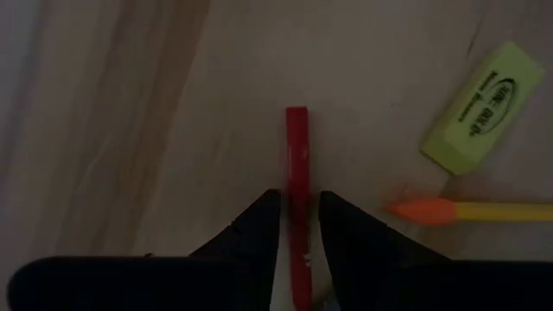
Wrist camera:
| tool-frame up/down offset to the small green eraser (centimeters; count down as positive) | -3.9 |
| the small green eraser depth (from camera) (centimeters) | 10.4 |
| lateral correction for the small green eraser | right |
